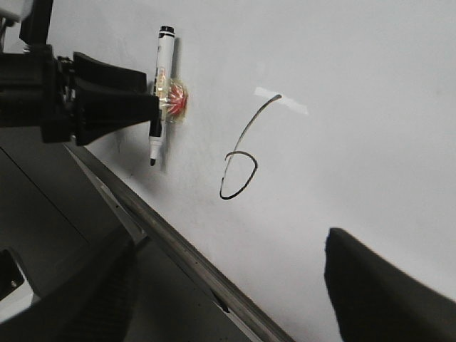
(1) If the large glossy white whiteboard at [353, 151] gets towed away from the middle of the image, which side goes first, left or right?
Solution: right
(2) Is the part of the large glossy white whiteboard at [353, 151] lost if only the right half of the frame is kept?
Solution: no
